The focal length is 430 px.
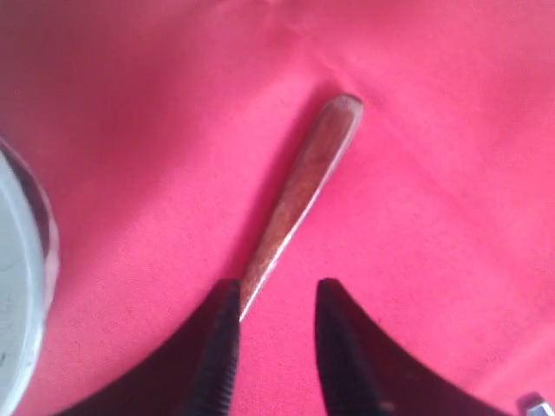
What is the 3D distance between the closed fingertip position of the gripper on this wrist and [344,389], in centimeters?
3.9

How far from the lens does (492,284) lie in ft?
0.533

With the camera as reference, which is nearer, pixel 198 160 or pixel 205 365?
pixel 205 365

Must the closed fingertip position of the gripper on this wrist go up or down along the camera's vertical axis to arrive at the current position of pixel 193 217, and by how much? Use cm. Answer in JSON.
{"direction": "up", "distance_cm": 2.4}

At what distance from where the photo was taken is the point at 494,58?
0.154 meters

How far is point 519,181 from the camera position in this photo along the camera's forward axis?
15.8 cm

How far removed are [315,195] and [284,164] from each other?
0.016 meters

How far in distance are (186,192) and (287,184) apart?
3.8 cm

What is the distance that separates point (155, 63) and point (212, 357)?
112mm

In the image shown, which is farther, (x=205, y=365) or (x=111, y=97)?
(x=111, y=97)

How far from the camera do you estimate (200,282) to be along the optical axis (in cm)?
16.3

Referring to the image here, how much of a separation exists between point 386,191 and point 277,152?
43mm

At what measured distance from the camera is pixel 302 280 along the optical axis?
163mm

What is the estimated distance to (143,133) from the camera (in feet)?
0.515

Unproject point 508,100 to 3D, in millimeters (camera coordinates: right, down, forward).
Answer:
(84, -32, 155)

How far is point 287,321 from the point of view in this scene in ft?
0.541

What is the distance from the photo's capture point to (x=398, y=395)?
0.066 meters

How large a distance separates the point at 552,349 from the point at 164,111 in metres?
0.172

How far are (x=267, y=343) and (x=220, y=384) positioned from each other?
3.21 inches

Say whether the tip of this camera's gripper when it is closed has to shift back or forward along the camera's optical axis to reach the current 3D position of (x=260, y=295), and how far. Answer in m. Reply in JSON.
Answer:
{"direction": "forward", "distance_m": 0.044}

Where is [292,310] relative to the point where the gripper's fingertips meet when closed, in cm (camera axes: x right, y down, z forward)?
(0.5, 1.2, 4.4)

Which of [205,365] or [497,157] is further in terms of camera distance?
[497,157]

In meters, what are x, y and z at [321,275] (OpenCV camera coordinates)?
(0.017, 0.032, 0.163)

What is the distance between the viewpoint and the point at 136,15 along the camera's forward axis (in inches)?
6.02

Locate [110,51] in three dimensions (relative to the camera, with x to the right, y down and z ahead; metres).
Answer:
(-0.059, -0.050, 0.154)
